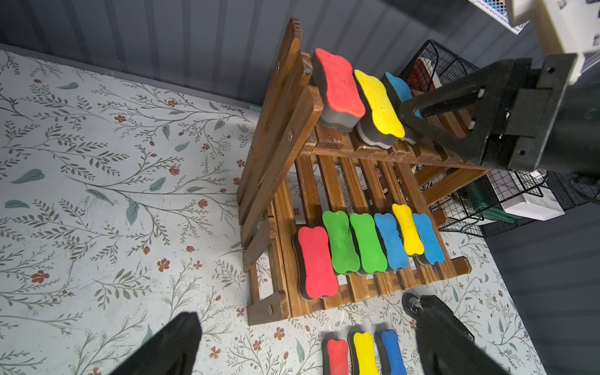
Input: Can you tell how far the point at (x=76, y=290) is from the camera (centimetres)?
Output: 28.7cm
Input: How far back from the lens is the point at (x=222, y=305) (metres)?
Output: 0.336m
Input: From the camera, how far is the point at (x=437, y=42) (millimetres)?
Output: 498mm
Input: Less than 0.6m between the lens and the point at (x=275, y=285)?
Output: yes
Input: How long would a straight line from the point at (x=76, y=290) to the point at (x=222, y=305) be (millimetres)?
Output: 175mm
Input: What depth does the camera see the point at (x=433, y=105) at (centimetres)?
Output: 21.4cm
